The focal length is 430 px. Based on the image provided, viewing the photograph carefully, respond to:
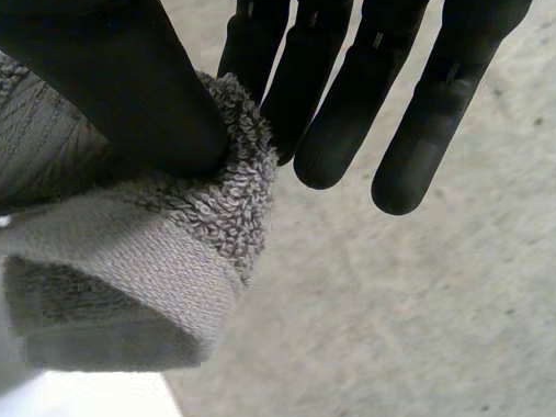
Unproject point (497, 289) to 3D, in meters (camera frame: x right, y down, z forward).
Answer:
(0.284, 0.104, 0.566)

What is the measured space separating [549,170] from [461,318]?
220mm

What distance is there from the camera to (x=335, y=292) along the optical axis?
58.0cm

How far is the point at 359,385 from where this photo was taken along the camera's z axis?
0.587 meters

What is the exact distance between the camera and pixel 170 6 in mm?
566

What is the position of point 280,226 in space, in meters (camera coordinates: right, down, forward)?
(0.003, 0.024, 0.578)

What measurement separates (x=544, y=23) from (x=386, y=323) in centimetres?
42.8

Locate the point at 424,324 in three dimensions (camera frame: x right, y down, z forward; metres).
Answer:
(0.193, 0.152, 0.575)

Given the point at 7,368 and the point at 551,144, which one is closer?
the point at 7,368

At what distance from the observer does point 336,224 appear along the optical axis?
574 mm

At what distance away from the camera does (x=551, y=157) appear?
54.9 centimetres

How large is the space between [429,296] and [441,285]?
2.1cm

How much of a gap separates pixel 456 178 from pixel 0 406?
53.7 centimetres

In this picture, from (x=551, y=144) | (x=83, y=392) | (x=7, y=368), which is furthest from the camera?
(x=551, y=144)

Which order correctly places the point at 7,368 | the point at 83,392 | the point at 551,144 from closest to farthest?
1. the point at 7,368
2. the point at 83,392
3. the point at 551,144

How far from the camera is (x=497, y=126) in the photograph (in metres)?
0.551

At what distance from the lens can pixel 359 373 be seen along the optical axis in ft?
1.922

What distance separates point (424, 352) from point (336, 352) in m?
0.117

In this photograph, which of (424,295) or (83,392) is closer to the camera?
(83,392)

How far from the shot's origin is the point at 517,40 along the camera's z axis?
541mm

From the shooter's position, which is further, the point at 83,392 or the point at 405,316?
the point at 405,316

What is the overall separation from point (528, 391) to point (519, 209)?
0.785 ft

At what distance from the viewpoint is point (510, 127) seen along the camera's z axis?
0.550 meters
